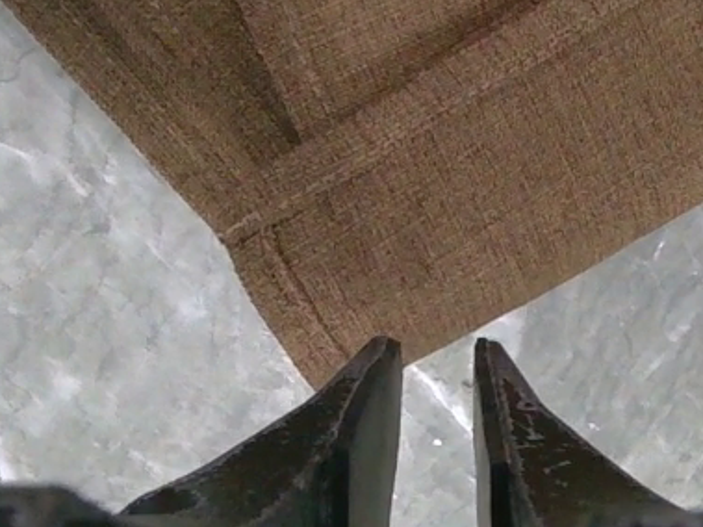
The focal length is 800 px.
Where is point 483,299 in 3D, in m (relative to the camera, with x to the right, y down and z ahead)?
(0.031, 0.008, 0.184)

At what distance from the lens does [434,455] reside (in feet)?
0.78

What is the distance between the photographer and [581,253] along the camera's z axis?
0.18 metres

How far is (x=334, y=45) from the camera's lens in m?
0.16

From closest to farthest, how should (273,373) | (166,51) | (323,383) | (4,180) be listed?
1. (323,383)
2. (166,51)
3. (4,180)
4. (273,373)

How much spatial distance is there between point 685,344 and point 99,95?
0.571ft

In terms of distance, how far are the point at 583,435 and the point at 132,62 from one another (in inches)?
4.52

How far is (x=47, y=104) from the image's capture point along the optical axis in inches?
6.93

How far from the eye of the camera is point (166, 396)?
214 millimetres

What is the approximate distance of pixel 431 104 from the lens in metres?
0.17

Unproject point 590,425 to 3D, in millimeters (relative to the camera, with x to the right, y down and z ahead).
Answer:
(75, 51, 243)

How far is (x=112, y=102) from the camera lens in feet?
0.56

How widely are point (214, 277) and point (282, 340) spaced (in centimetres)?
2.7

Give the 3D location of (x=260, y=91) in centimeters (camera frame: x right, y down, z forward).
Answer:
(-1.8, -3.5, 16.8)

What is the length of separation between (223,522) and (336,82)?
114mm

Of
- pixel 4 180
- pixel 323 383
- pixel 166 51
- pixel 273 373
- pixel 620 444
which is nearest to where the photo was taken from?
pixel 323 383

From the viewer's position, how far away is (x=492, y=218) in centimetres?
17.6

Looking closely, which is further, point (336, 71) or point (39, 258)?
point (39, 258)

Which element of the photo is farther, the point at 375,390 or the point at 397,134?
the point at 397,134

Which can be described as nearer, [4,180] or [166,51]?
[166,51]

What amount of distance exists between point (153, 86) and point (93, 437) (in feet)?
0.32

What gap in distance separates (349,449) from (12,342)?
4.65 inches

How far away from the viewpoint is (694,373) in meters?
0.24
